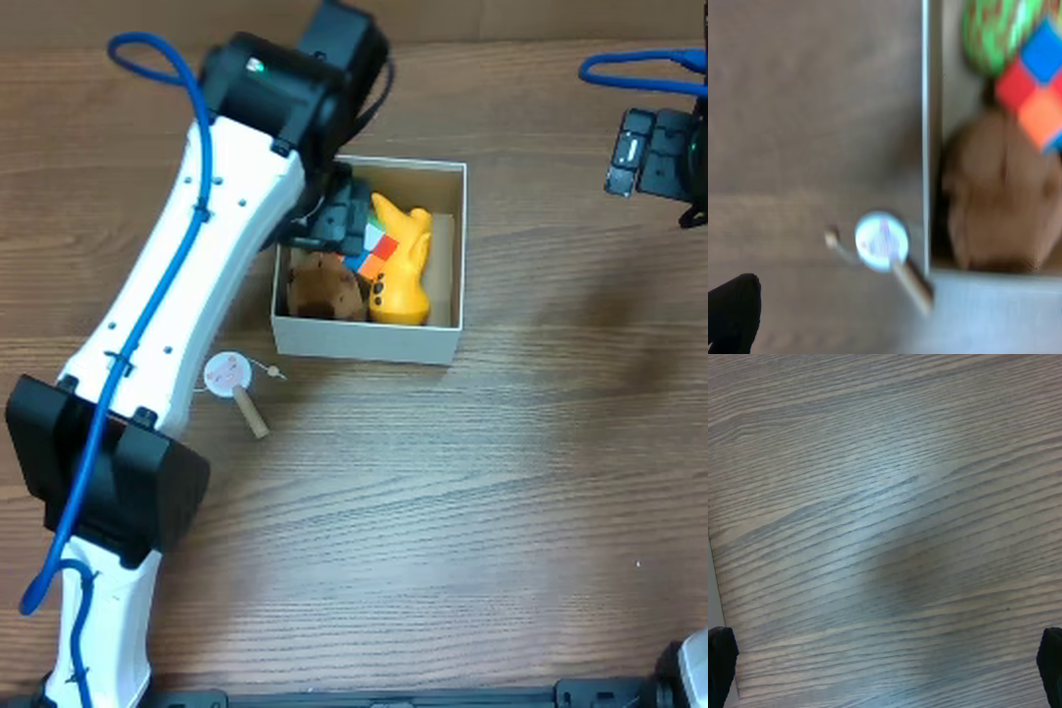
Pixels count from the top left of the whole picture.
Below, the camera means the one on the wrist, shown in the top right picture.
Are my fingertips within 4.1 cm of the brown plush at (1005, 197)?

No

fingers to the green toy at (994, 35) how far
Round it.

15 cm

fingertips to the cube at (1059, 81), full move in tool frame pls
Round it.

Right: 7 cm, up: 4 cm, forward: 10 cm

